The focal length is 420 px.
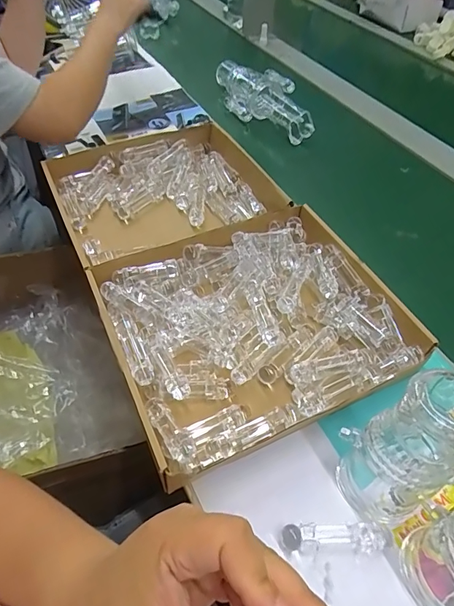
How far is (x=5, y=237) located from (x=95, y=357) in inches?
11.77

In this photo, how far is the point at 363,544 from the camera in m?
0.368

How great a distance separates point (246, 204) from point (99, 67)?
1.043 ft

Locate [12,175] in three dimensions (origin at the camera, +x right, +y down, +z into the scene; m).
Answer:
(-0.446, -0.264, 0.879)

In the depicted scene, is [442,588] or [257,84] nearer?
[442,588]

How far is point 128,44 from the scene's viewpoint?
1.048 m

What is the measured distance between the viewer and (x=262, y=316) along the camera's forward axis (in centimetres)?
51.7

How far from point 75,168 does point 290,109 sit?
433mm

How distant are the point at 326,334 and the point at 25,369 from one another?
17.45 inches

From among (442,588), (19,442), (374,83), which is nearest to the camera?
(442,588)

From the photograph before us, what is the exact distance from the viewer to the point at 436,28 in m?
1.217

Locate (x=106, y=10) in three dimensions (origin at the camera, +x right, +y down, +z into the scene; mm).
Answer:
(-213, -516, 748)

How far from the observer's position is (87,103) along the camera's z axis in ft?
2.285

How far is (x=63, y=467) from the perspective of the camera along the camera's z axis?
0.508 meters

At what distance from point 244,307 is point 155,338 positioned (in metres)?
0.117

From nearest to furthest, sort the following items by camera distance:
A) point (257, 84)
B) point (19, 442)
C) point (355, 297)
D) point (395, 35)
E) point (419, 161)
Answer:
point (355, 297) → point (19, 442) → point (419, 161) → point (257, 84) → point (395, 35)

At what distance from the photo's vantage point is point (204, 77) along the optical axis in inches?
55.83

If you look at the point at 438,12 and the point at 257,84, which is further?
the point at 438,12

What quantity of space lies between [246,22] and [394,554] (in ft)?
4.575

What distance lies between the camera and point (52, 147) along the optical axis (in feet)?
2.518

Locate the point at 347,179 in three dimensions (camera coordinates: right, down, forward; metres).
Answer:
(0.245, -0.252, 0.864)

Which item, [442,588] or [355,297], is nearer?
[442,588]

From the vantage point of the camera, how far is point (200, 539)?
178mm
